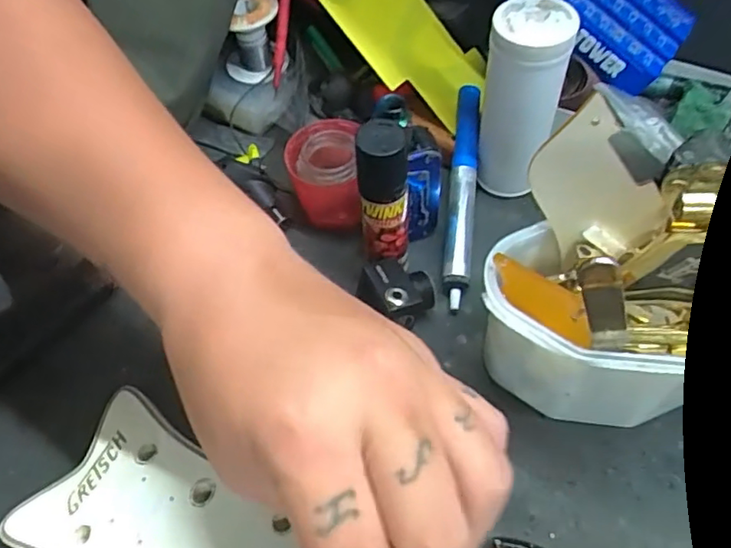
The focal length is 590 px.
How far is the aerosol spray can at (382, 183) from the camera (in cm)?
35.7
